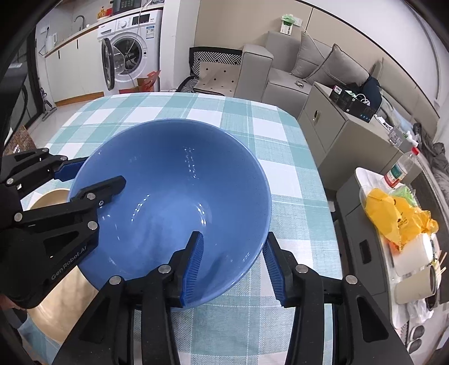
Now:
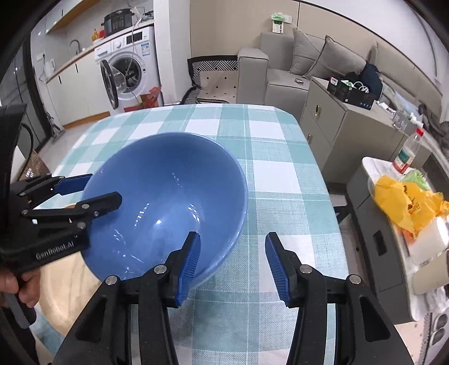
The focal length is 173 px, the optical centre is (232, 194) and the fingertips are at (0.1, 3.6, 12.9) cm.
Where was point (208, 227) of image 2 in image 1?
[212, 227]
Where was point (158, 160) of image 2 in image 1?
[165, 147]
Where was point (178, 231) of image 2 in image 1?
[177, 229]
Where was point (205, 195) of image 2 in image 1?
[210, 192]
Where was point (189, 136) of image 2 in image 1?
[199, 125]
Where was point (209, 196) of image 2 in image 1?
[215, 194]
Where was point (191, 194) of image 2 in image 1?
[194, 189]
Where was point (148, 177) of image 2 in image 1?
[149, 166]
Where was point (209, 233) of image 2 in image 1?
[212, 233]
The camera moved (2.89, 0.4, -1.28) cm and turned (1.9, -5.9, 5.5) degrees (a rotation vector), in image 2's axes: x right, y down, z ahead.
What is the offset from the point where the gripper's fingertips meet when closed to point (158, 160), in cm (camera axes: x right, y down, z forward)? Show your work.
Same point in image 1: (165, 147)
Lens distortion: small
Without the rotation = (165, 147) rotated by (-1.9, 5.9, -5.5) degrees = (181, 160)
Parallax in x = 181 - 158 = 23 px
Pixels from centre = 181 - 232 = -51 px
Depth = (focal length · move right - pixels from centre · move ahead) / parallax = (173 · 2.89 - (-51) · (-1.28)) / 23 = (499.97 - 65.28) / 23 = 434.69 / 23 = 18.9 cm
Right of the camera ≈ -8.7 cm
Down from the camera ≈ -4.0 cm
From the fingertips = (right, down, depth) - fingertips = (-8.7, -4.0, 18.9) - (0.1, 3.6, 12.9) = (-8.8, -7.6, 6.0) cm
Is that point where the fingertips would close? no
